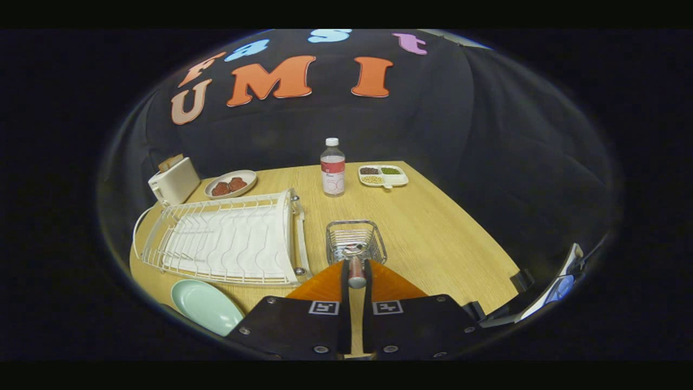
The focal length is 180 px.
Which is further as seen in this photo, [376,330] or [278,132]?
[278,132]

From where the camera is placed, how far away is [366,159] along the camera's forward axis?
794mm

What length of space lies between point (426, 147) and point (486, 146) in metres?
0.311

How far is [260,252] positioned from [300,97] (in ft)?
2.118

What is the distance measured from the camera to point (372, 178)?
54.6cm

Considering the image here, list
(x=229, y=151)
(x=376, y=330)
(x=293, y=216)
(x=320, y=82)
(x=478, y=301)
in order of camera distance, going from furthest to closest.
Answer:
1. (x=229, y=151)
2. (x=320, y=82)
3. (x=293, y=216)
4. (x=478, y=301)
5. (x=376, y=330)

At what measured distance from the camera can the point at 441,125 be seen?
26.89 inches

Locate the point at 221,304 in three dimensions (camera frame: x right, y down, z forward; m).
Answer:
(-0.191, 0.174, 0.164)

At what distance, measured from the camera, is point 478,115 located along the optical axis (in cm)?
58.1

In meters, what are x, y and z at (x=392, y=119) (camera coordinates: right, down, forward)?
(0.183, -0.413, 0.683)

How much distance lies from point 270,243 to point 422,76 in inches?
35.33

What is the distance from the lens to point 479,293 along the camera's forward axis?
215 millimetres

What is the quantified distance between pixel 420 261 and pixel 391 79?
0.762 metres

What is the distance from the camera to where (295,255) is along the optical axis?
0.291 meters

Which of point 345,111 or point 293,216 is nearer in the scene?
point 293,216

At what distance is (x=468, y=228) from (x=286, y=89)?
815 mm

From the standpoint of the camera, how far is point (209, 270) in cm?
22.8

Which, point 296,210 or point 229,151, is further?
point 229,151

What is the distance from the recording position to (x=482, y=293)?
212 millimetres

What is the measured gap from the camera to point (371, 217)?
40.0cm

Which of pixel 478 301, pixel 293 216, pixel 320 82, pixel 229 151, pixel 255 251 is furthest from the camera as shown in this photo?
pixel 229 151

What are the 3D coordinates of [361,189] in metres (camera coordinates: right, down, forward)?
(0.030, -0.041, 0.510)

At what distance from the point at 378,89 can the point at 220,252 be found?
0.819 metres
